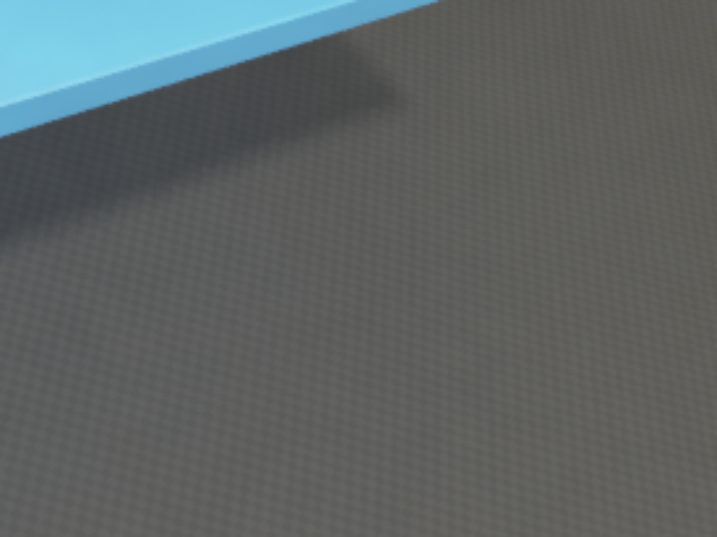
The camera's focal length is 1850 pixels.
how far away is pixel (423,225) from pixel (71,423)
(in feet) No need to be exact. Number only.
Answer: 2
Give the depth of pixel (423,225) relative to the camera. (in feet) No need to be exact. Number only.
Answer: 7
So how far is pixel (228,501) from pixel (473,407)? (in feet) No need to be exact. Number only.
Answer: 1
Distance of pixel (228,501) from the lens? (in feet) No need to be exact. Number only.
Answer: 6
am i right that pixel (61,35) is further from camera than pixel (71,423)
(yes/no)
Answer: No.
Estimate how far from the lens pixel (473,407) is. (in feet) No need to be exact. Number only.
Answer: 7
